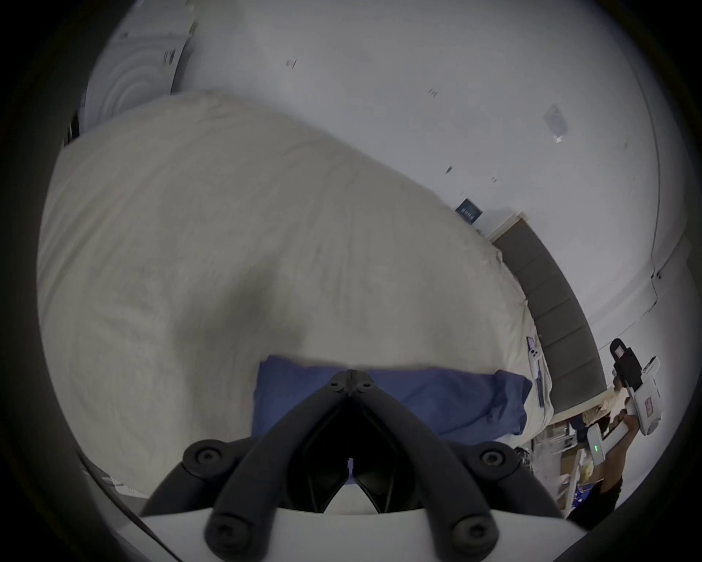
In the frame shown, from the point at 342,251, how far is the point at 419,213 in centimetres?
46.7

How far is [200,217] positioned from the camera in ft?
0.80

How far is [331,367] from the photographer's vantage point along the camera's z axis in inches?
9.23

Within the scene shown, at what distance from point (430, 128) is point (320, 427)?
117.3 centimetres

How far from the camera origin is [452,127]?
2.550 feet

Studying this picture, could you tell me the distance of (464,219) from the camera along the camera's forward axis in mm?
1196

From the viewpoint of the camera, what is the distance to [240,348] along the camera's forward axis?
195 mm

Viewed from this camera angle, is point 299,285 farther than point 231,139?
No

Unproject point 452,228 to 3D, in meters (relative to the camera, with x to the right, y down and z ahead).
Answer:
(0.439, -0.231, 0.819)

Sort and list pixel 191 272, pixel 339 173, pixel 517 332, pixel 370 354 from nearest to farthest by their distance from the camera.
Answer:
pixel 191 272 → pixel 370 354 → pixel 339 173 → pixel 517 332

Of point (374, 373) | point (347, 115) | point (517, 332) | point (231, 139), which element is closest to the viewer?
point (374, 373)

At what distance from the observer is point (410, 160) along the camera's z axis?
3.109ft

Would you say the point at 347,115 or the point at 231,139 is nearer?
the point at 231,139

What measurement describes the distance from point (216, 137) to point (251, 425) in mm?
605

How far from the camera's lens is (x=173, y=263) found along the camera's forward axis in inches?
7.61

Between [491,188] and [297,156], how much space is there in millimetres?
1151

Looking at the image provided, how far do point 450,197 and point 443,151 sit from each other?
0.981 feet

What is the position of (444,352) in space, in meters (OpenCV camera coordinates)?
(0.181, 0.137, 0.363)

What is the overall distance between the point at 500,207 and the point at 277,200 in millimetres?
1392

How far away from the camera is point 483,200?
1073mm

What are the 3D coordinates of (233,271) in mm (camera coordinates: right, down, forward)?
(-150, -13, 235)

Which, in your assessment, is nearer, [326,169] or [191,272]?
[191,272]

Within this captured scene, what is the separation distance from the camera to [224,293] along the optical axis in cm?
21.5
